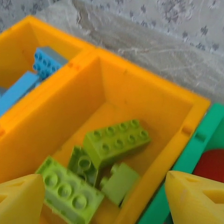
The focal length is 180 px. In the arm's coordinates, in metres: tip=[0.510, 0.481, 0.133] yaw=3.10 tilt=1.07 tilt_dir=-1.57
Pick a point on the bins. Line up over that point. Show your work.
Bins: pixel (36, 140)
Going straight down, the gripper lands at: (112, 204)
Error right in the image ≈ -0.069 m
Error up in the image ≈ 0.055 m
Image right, in the arm's axes = (cos(yaw), sin(yaw)) = (cos(3.10), sin(3.10)) = (-0.999, 0.042)
Image up, in the arm's axes = (-sin(yaw), cos(yaw)) = (-0.042, -0.999)
Move = error right × image right + error up × image up = -0.069 × (-0.999, 0.042) + 0.055 × (-0.042, -0.999) = (0.067, -0.058) m
New position = tip + move = (0.510, 0.481) + (0.067, -0.058) = (0.577, 0.423) m
Distance to move = √(0.067² + (-0.058)²) = 0.089 m
Lined up to begin with (within 0.02 m)? 0.089 ≥ 0.02, so no
